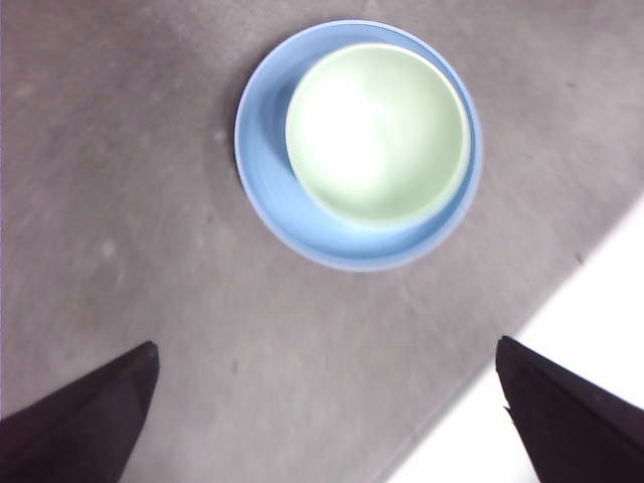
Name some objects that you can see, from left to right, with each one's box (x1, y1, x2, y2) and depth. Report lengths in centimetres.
blue bowl: [234, 20, 482, 272]; 37.1 cm
light green cup: [286, 43, 470, 228]; 39.4 cm

